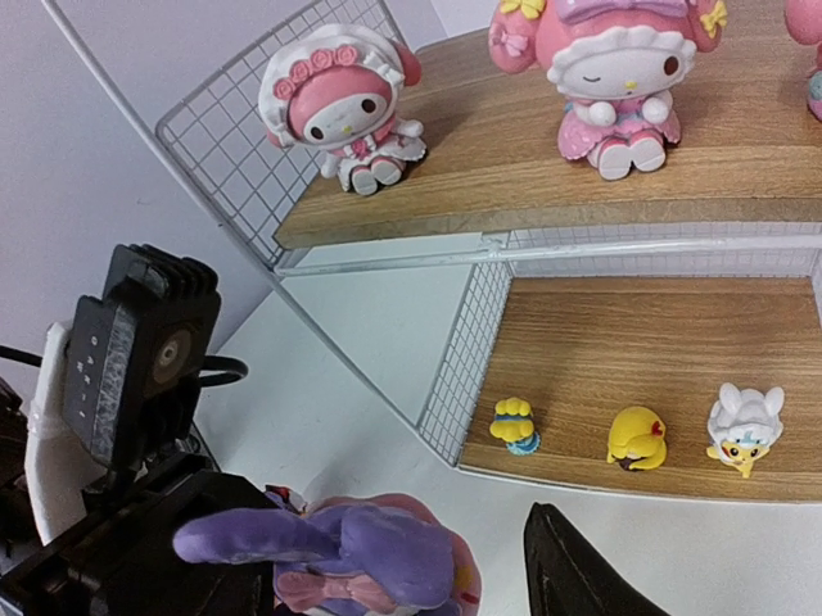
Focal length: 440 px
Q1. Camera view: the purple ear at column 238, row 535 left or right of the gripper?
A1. Easy: left.

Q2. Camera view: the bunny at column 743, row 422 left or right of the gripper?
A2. Easy: right.

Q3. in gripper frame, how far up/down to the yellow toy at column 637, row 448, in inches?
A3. It's 3.4 in down.

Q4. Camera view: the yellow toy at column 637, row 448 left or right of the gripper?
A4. Easy: right.

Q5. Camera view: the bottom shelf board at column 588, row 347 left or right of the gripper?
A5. Easy: right.

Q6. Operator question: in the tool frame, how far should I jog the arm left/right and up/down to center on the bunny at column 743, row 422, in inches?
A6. You'd move 7.6 in right and 2.1 in down.

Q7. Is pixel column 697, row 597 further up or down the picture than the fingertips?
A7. Pixel column 697, row 597 is further down in the picture.

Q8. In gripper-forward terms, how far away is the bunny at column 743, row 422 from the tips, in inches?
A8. Around 3.2 in forward.

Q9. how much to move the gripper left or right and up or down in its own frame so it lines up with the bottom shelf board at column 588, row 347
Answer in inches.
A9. It's 6.2 in right and 3.6 in down.

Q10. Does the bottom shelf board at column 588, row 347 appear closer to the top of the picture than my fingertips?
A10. Yes.

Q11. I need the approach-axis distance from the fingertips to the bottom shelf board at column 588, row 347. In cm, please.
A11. That'd be 22.9 cm.

